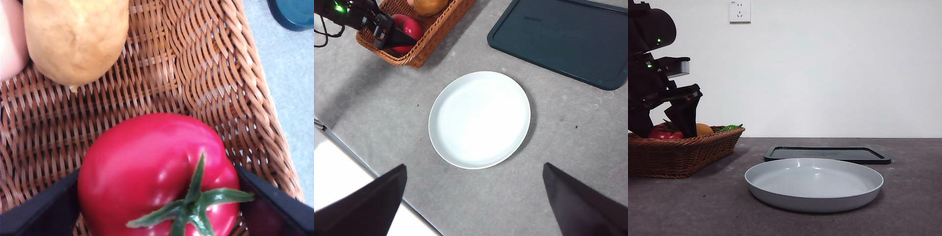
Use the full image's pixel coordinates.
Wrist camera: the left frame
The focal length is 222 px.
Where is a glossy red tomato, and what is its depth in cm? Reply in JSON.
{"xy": [147, 162], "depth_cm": 8.5}
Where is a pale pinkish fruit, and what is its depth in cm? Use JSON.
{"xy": [9, 39], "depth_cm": 13.1}
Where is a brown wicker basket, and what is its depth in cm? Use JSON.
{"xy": [195, 64], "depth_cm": 15.6}
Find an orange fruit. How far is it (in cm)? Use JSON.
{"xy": [73, 34], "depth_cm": 11.2}
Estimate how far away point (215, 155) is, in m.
0.094
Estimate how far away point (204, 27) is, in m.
0.143
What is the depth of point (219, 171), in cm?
9.5
